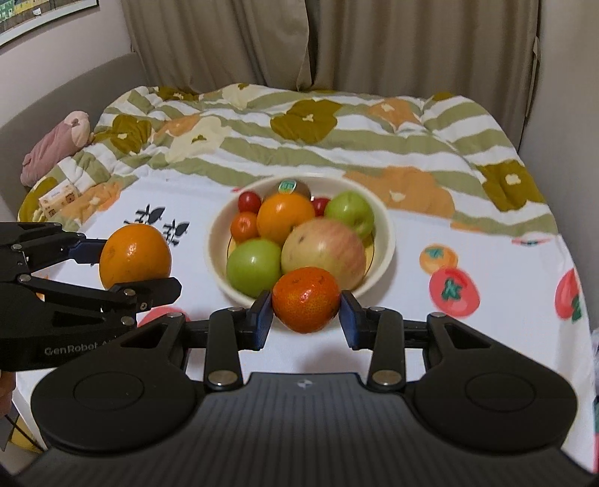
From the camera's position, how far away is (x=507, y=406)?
0.037 metres

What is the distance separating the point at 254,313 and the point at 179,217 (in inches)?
12.05

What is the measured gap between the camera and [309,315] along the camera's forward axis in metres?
0.123

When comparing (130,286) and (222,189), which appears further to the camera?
(222,189)

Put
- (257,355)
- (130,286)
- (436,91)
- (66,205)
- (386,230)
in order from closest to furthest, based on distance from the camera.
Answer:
(130,286)
(257,355)
(386,230)
(66,205)
(436,91)

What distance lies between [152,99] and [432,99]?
4.326 ft

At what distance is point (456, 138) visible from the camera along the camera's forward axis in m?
0.812

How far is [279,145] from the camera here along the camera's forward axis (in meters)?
0.854

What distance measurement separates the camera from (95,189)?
79.5 cm

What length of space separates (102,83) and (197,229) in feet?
4.541

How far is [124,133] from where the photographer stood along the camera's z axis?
38.02 inches

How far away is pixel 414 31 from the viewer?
896 mm

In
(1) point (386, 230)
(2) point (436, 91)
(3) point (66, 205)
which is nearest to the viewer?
(1) point (386, 230)

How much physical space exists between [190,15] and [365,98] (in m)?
1.034

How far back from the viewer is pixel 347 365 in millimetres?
212

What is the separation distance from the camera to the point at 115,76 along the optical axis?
110.2 cm

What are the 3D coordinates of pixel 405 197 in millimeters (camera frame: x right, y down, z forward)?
(237, -76, 616)

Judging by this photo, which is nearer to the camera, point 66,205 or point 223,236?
point 223,236

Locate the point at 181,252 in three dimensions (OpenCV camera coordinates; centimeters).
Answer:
(-15.0, 2.7, 31.9)

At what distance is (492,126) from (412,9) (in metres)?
0.605

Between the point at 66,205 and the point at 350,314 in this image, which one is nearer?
the point at 350,314

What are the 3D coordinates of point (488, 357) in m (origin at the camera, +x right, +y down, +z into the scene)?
(0.049, 0.034, 0.056)

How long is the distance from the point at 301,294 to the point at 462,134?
0.936 m
